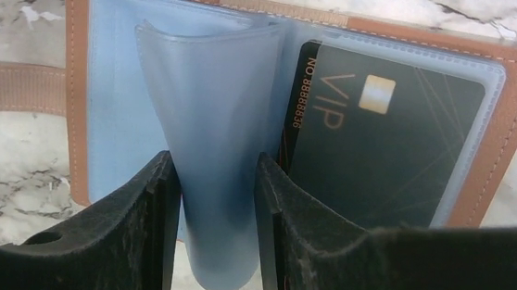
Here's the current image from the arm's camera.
Which way, and how far, should the hand shift sideways to be centered on the brown card holder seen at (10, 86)? In inches, please.
Answer:
Left by 3.6 inches.
Which way, and how far, should the hand shift sideways to be centered on the black VIP card seen at (371, 146)? In inches, please.
Answer:
Right by 2.0 inches.
The brown card holder — how far ahead of the fingertips along the approach axis? In inches, please.
Answer:
Approximately 1.5 inches.
Estimate how far from the lens the black VIP card seen at (371, 146) is. In inches, please.
Answer:
Approximately 5.2 inches.
